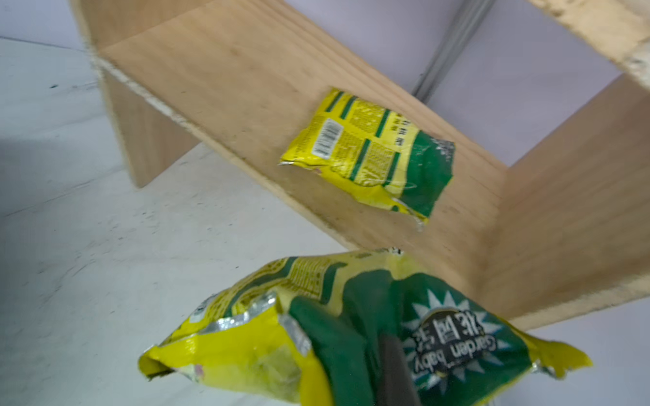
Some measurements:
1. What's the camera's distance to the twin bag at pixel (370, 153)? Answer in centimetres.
26.9 cm.
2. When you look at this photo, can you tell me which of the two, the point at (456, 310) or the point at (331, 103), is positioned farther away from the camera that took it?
The point at (331, 103).
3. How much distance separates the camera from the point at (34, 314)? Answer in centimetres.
39.0 cm.
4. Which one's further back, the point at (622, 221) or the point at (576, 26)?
The point at (622, 221).
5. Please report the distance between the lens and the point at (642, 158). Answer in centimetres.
17.3 cm.
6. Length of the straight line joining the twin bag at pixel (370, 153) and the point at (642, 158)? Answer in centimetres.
18.5 cm.
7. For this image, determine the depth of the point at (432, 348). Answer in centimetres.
9.1 cm.
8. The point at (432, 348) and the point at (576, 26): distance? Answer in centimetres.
10.7 cm.
